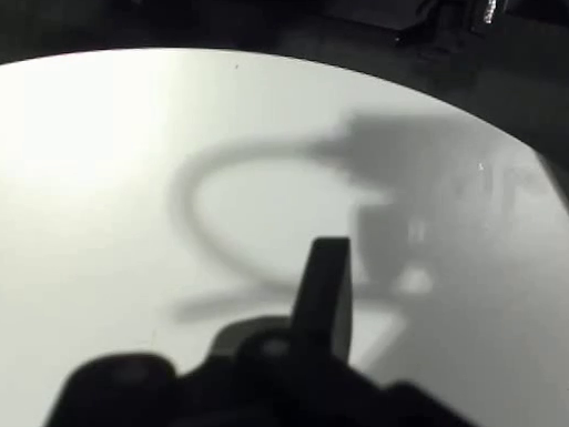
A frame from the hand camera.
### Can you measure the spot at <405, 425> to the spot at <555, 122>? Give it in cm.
142.6

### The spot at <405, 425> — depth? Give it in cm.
9.3

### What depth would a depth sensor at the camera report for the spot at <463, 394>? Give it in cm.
61.6

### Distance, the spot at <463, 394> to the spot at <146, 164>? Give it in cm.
28.8

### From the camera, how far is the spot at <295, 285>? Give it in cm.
59.5

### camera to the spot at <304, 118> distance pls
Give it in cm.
58.1

